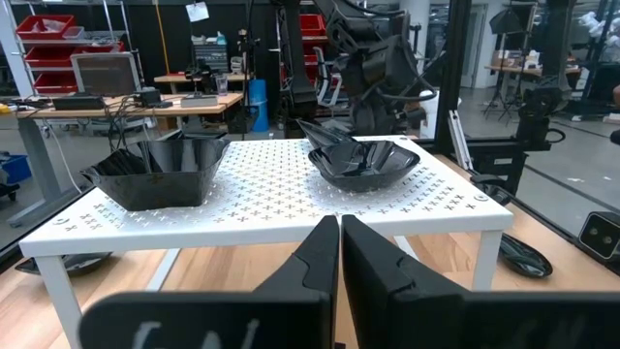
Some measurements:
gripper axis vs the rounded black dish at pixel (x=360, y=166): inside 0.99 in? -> no
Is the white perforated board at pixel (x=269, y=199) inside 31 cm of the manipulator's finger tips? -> yes
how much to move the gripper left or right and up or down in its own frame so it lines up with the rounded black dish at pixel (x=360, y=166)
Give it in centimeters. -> 3.0 cm right, 2.7 cm down
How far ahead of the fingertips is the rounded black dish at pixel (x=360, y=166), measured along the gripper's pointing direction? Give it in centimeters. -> 15.7 cm
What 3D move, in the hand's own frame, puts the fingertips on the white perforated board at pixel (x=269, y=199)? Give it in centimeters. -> 4.3 cm left, 4.2 cm down, 12.4 cm forward
